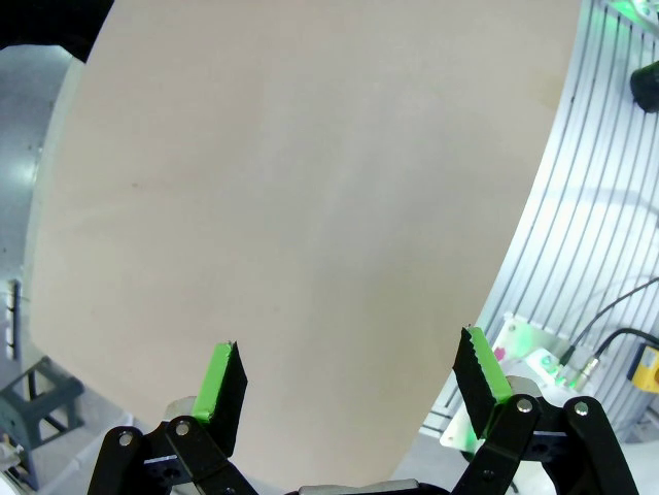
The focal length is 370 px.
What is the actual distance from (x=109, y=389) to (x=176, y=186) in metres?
0.322

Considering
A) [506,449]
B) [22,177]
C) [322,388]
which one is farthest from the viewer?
[22,177]

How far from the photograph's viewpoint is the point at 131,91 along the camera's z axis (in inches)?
15.92

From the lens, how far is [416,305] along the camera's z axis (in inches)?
15.53

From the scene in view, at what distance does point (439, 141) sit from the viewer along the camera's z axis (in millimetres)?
370

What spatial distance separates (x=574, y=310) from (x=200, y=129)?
597 millimetres

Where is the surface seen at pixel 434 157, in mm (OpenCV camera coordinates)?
(110, -100, 373)

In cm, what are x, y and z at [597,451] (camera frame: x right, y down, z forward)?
(6.8, 5.0, 6.7)

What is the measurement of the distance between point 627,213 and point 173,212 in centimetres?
67.8

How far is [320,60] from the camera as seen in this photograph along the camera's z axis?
374mm

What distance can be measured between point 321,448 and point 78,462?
145.3 centimetres

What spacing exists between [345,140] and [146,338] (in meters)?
0.351

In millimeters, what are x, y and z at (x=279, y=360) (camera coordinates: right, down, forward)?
(-58, 125, 422)

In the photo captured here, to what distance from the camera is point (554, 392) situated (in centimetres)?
42.0

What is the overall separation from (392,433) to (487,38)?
1.567ft

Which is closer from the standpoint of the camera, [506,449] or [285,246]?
[506,449]

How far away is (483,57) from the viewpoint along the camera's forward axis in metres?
0.351

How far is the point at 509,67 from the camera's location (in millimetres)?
348

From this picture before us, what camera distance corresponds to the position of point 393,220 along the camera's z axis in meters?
0.386

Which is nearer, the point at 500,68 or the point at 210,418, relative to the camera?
the point at 210,418

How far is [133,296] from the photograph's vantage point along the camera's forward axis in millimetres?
438

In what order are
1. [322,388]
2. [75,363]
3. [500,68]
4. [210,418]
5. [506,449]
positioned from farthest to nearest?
[75,363]
[322,388]
[500,68]
[210,418]
[506,449]

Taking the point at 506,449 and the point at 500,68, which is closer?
the point at 506,449
